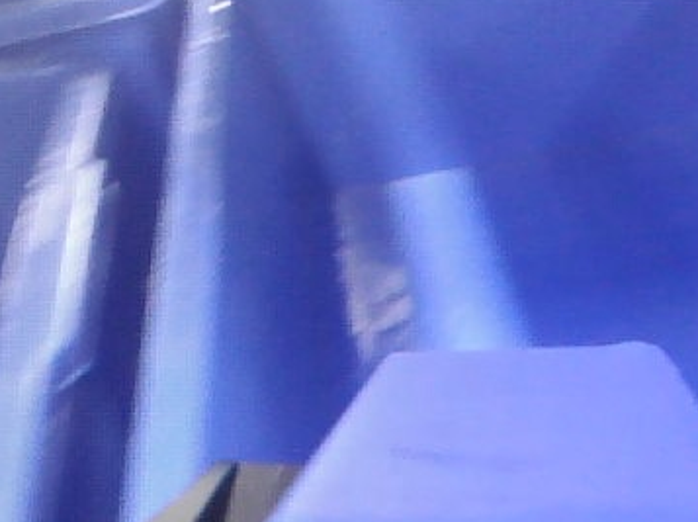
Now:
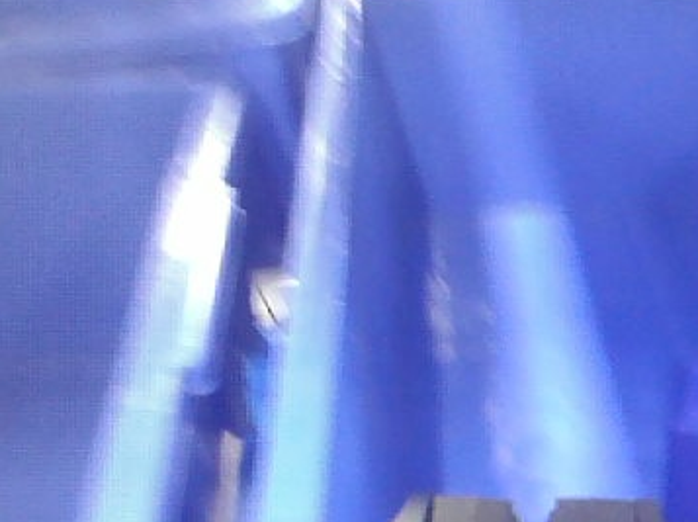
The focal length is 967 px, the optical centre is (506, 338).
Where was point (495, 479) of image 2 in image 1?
hidden
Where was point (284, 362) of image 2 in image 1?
[156, 336]
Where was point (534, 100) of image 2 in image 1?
[423, 56]
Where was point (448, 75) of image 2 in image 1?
[331, 38]
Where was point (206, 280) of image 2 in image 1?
[73, 264]
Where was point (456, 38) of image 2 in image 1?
out of view
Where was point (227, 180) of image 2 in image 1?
[94, 162]
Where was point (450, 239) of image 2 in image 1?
[356, 208]
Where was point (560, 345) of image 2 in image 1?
[475, 301]
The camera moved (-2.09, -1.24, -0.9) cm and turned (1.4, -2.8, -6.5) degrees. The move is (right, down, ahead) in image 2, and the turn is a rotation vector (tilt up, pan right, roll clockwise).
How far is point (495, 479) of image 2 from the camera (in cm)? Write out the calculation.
Same point in image 1: hidden, so can't triangulate
Depth ~ 48.9 cm
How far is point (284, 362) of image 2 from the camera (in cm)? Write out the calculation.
Same point in image 1: (156, 336)
Lens distortion: small
Corrected for the turn = (156, 336) rotated by (-1.4, 2.8, 6.5) degrees = (210, 323)
Parallax in x = 210 - 284 = -74 px
Pixels from centre = 210 - 506 = -296 px
Depth = (focal length * move right - pixels from centre * move ahead) / parallax = (967 * (-2.09) - (-296) * (-0.9)) / (-74) = (-2021.03 - 266.4) / (-74) = -2287.43 / (-74) = 30.9 cm
